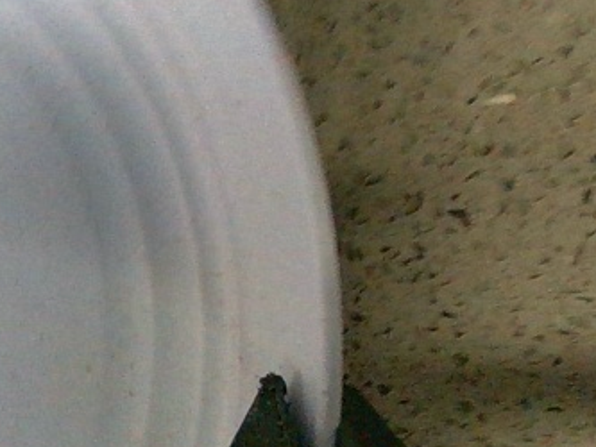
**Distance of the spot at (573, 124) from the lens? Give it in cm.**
around 13.3 cm

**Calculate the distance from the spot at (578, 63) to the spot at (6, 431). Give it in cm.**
around 11.9 cm

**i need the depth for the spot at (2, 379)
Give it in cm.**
around 11.4 cm

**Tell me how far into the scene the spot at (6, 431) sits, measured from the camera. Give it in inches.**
around 4.4 in

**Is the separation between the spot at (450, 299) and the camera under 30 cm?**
yes

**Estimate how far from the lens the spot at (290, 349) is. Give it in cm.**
around 9.8 cm

